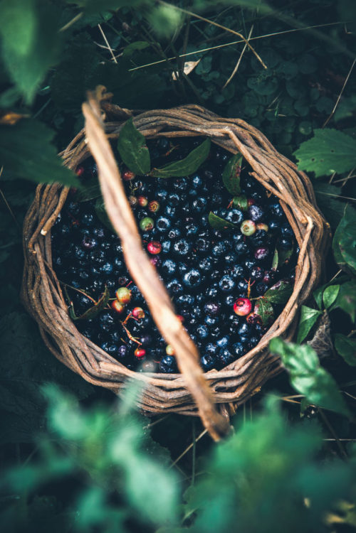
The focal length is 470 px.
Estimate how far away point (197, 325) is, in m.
0.391
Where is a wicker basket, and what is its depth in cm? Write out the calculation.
Position in the image: (99, 360)
Edge pixels: (144, 408), (201, 107)
Span in pixels = √((201 − 144)² + (408 − 107)²) = 306 px
Real span ≈ 23.7 cm
Depth = focal length × real span / span in pixels = 470 × 23.7 / 306 = 36.4 cm
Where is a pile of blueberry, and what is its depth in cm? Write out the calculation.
Position in the image: (180, 261)
Edge pixels: (63, 285), (293, 236)
Span in pixels = √((293 − 63)² + (285 − 236)²) = 235 px
Real span ≈ 19.6 cm
Depth = focal length × real span / span in pixels = 470 × 19.6 / 235 = 39.2 cm
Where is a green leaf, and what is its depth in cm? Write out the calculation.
Position in the image: (310, 375)
Edge pixels: (275, 338), (346, 415)
Span in pixels = √((346 − 275)² + (415 − 338)²) = 105 px
Real span ≈ 6.7 cm
Depth = focal length × real span / span in pixels = 470 × 6.7 / 105 = 30.0 cm
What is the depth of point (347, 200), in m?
0.400
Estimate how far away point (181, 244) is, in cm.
38.7
